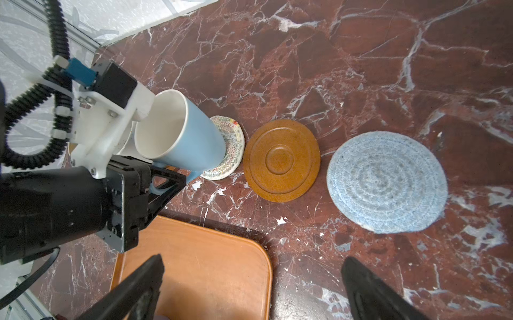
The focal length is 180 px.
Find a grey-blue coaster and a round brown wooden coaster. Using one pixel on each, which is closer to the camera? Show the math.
Grey-blue coaster: pixel (385, 179), depth ≈ 19.8 cm
Round brown wooden coaster: pixel (282, 155), depth ≈ 25.3 cm
Comparison: 19.8 < 25.3
Closer to the camera: grey-blue coaster
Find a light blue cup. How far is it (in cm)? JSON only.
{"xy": [179, 138], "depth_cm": 19.3}
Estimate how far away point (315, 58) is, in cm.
26.7
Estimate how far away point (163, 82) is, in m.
0.414
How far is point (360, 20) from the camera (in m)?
0.249
